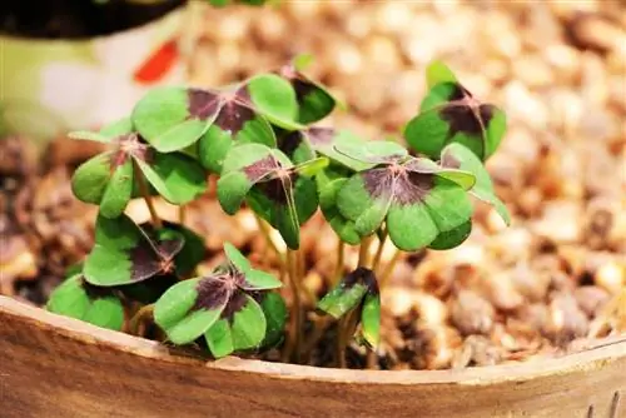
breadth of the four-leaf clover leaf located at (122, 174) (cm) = 3.9
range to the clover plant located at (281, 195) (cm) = 52.3
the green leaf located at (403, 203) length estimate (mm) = 39
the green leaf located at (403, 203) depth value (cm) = 50.9
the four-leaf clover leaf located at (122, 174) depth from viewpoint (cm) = 53.8
